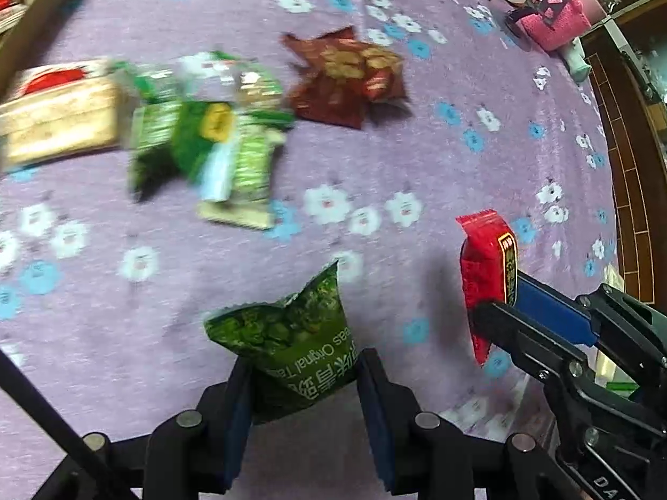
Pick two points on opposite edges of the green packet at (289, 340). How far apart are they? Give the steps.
True span: about 3.7 cm
Opposite edges: (273, 302), (316, 403)
Span in pixels = sqrt((316 - 273)^2 + (403 - 302)^2) = 110 px
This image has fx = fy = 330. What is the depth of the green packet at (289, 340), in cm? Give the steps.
Distance = focal length * true span / span in pixels = 330 * 3.7 / 110 = 11.1 cm
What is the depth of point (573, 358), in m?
0.092
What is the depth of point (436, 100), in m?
0.215
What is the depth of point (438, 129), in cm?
21.1
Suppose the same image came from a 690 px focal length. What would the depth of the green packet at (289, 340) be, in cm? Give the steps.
Distance = focal length * true span / span in pixels = 690 * 3.7 / 110 = 23.2 cm
